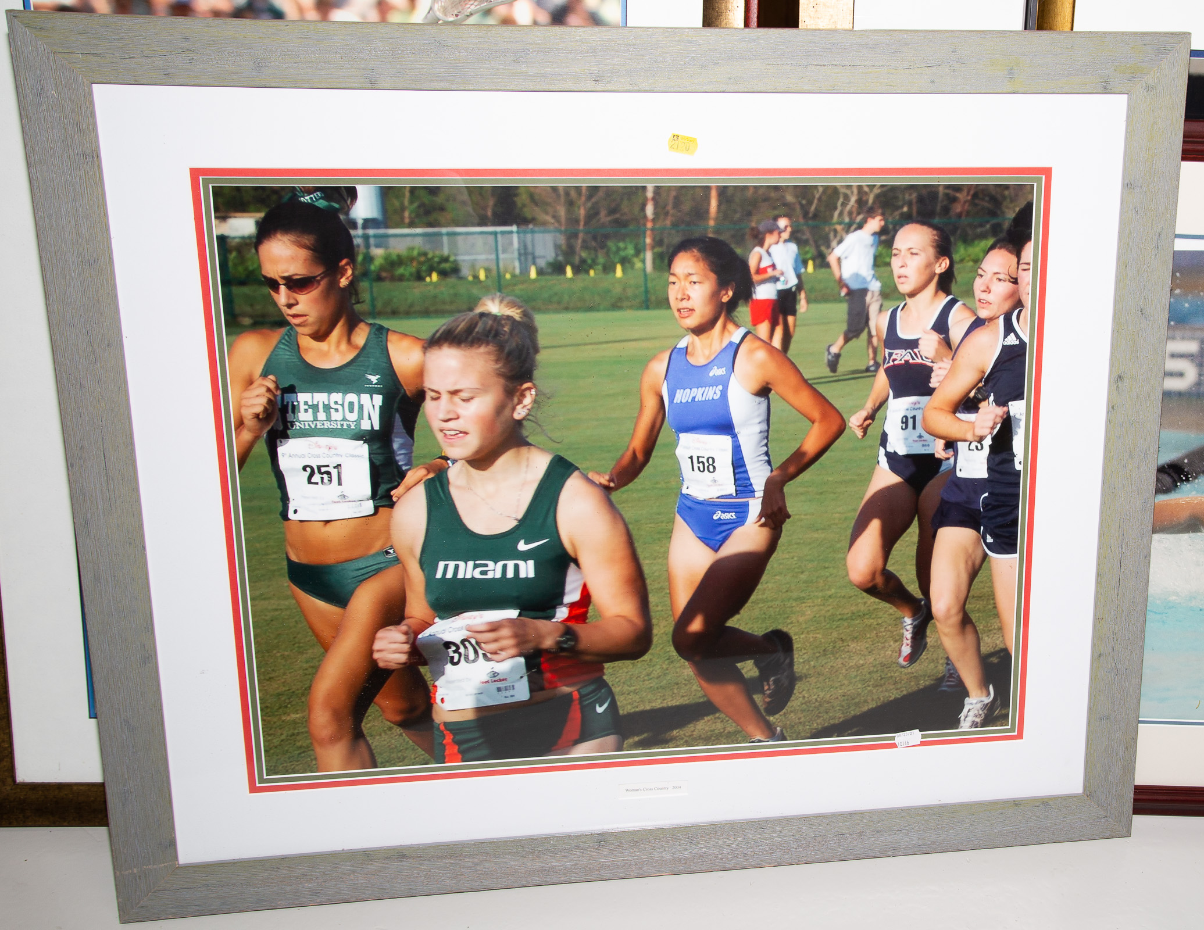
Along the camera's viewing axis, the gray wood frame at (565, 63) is 27.8 inches out.
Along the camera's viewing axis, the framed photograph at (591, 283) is 29.3 inches out.
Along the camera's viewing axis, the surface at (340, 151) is 27.9 inches out.
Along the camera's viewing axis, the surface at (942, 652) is 32.6 inches out.
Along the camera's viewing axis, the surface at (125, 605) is 29.2 inches out.
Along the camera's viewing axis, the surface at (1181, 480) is 34.9 inches out.
